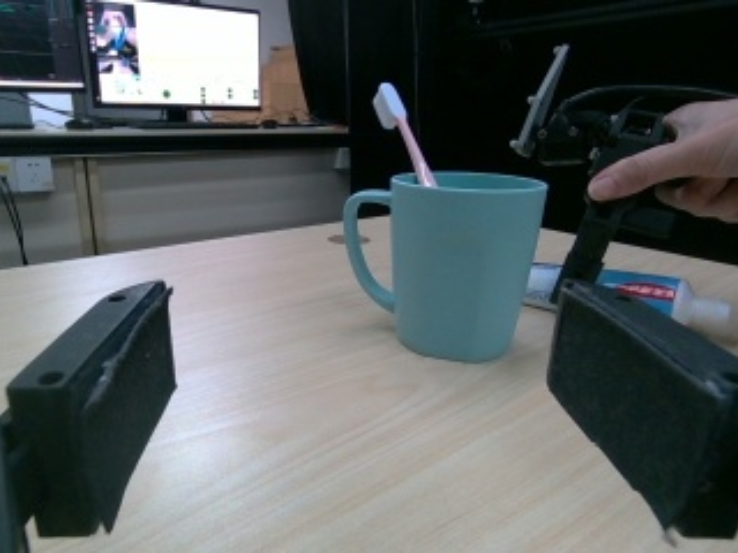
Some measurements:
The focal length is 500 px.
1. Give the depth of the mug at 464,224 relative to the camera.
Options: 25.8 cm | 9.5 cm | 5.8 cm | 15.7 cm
25.8 cm
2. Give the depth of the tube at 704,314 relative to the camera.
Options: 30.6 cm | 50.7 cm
30.6 cm
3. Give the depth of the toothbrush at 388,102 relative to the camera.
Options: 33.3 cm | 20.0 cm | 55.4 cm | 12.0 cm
33.3 cm
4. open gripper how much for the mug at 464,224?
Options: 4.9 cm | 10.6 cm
10.6 cm
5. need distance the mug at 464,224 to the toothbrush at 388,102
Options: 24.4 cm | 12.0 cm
12.0 cm
